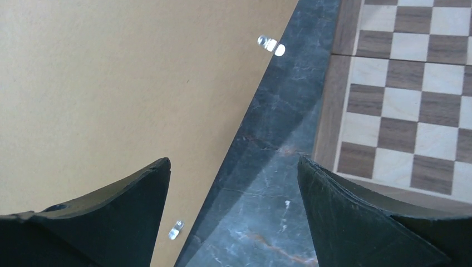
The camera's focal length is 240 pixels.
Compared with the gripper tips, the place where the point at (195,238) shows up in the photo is lower.
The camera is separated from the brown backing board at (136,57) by 204 mm.
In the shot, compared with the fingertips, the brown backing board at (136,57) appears higher.
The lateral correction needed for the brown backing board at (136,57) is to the left.
